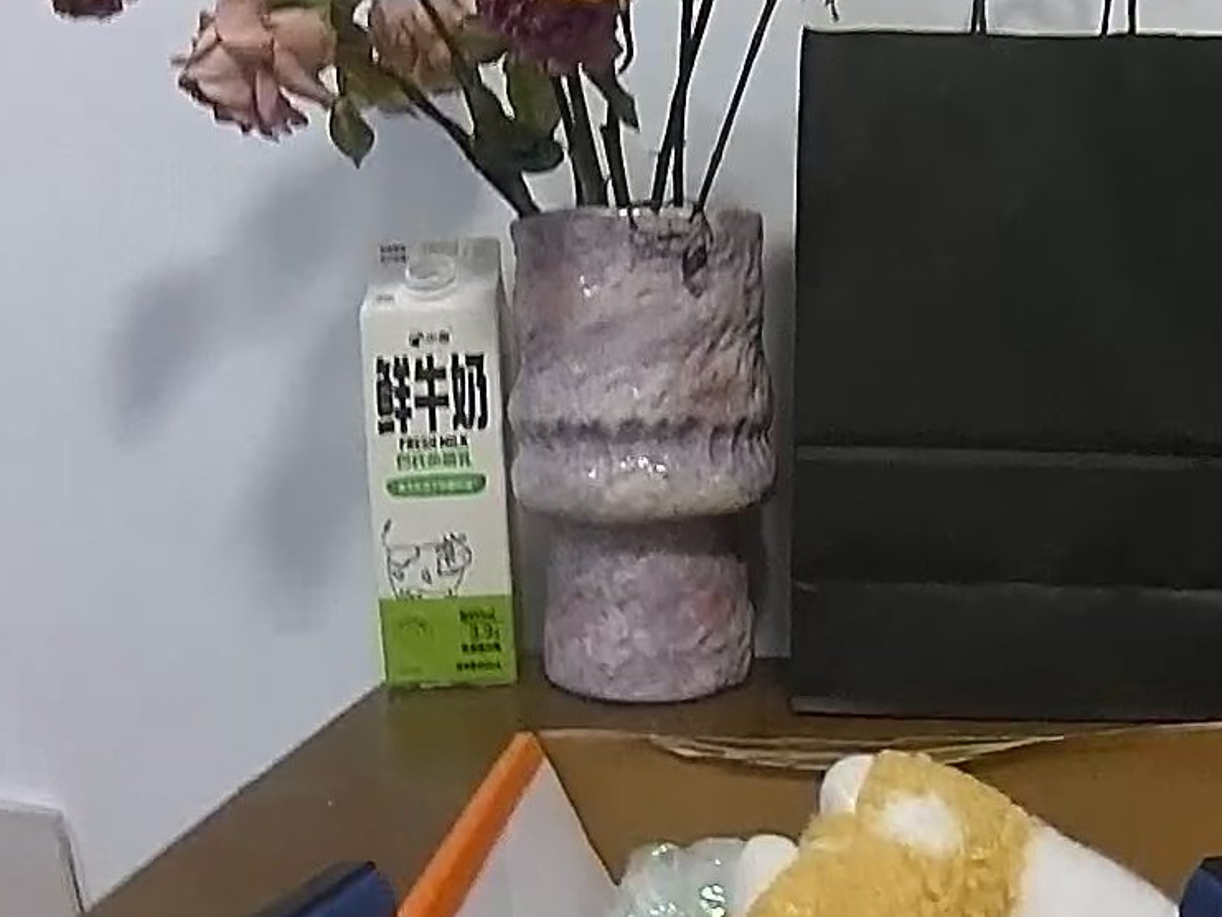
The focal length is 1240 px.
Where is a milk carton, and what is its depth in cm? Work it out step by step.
Location: (429, 312)
Edge pixels: (429, 244), (446, 683)
Span in the image = √((446 - 429)² + (683 - 244)²) = 439 px
Real span ≈ 23.3 cm
Depth = focal length · real span / span in the image = 1240 · 23.3 / 439 = 65.8 cm
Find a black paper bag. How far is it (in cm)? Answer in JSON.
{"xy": [1061, 386], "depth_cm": 56.0}
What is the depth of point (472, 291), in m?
0.611
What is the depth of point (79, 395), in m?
0.749
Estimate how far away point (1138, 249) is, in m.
0.542
